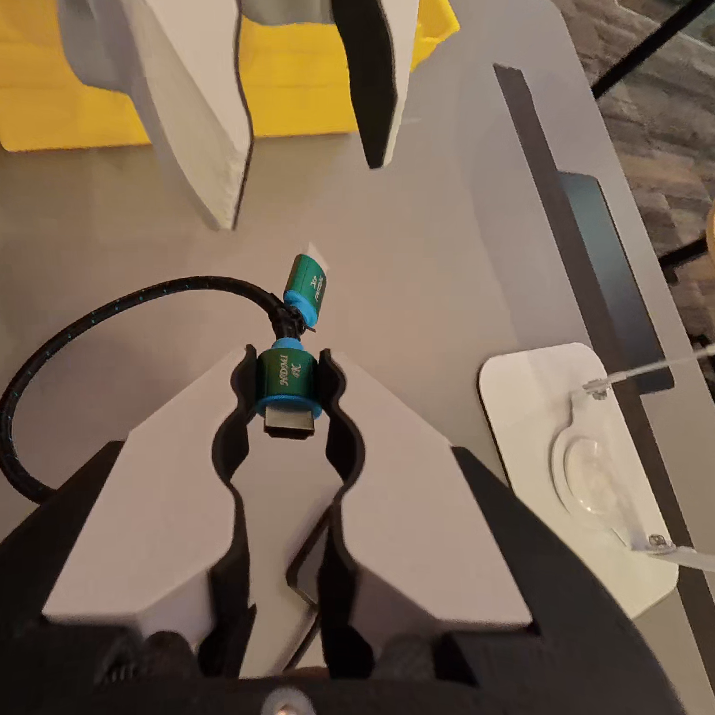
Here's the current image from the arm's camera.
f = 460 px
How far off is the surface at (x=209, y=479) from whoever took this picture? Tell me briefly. The surface at (x=209, y=479) sits about 3.2 in away.
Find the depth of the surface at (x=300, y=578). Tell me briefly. About 9.7 in from the camera.
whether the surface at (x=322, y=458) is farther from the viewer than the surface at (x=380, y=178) nope
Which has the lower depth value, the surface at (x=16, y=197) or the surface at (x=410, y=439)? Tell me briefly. That would be the surface at (x=410, y=439).
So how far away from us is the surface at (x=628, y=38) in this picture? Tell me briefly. It's about 113.1 in away.
